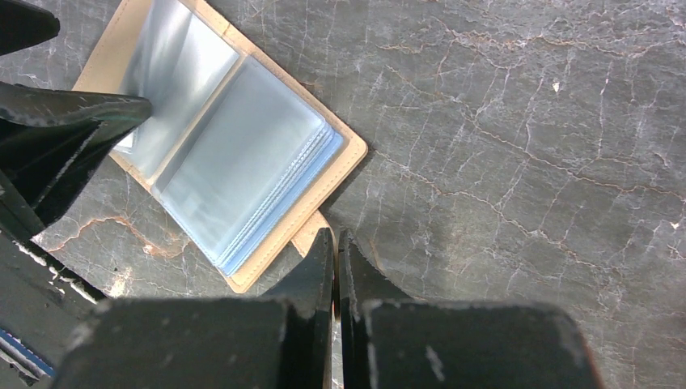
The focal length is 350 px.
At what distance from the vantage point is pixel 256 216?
0.591ft

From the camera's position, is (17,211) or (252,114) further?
(252,114)

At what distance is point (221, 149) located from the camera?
0.187 m

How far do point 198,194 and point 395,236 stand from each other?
0.108 metres

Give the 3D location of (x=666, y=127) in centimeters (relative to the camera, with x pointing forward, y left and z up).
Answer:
(15.0, -14.1, 2.9)

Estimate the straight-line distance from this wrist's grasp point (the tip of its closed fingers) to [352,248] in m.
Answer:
0.032

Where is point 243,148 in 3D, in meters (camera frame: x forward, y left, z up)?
(0.182, 0.051, 0.025)

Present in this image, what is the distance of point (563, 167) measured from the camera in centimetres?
15.9

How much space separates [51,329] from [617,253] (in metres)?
0.329

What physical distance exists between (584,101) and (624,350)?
0.114 metres

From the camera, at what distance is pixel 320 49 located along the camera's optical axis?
0.180 meters

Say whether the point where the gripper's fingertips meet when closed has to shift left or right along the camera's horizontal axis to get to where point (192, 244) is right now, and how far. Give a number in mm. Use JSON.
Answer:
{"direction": "left", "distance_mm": 84}

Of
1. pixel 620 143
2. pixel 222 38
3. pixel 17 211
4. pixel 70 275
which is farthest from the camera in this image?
pixel 70 275

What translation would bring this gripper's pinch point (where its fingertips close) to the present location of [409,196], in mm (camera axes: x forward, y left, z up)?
(25, -36, 16)

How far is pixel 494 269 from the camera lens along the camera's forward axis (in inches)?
6.61

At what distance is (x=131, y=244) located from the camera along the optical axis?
21.2cm

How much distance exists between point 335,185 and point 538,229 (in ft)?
0.322

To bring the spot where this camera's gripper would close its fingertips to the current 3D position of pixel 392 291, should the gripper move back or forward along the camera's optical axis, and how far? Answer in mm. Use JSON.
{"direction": "back", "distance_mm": 67}

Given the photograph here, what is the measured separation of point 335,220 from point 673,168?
152mm

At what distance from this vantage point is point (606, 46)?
0.153 m

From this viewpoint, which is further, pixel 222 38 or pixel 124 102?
pixel 222 38

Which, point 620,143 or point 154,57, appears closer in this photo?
point 620,143

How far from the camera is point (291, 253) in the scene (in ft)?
0.621

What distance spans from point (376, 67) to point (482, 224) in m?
0.093

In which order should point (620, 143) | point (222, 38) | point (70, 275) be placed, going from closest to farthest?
point (620, 143), point (222, 38), point (70, 275)

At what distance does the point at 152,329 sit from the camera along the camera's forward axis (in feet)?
0.107

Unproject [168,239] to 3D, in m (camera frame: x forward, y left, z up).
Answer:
(0.206, 0.102, -0.026)
